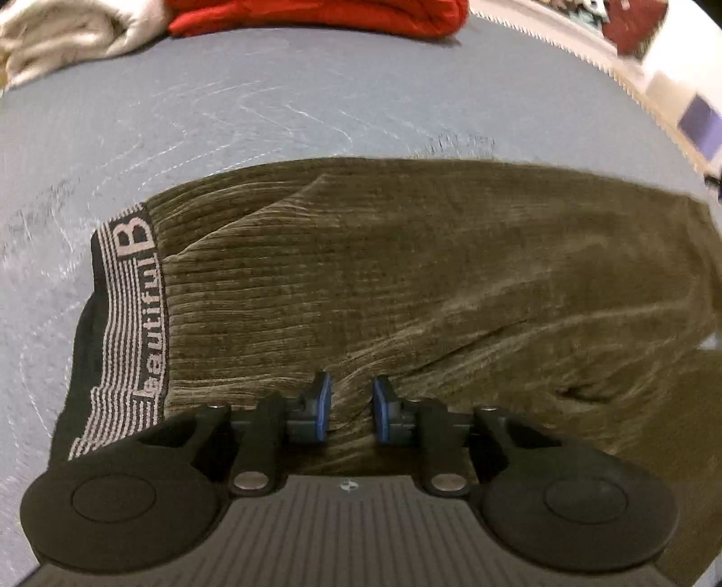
The surface at <432, 139> sits 31 centimeters from the camera.
Of the surface at <86, 178> and the surface at <244, 64>, nearest the camera position is the surface at <86, 178>.
The depth of the surface at <161, 53> is 40 centimeters.
The actual distance between the surface at <322, 141> and the surface at <205, 69> is close to 28 centimeters.
The surface at <244, 64> lies at a distance from the surface at <161, 53> of about 23 centimeters.
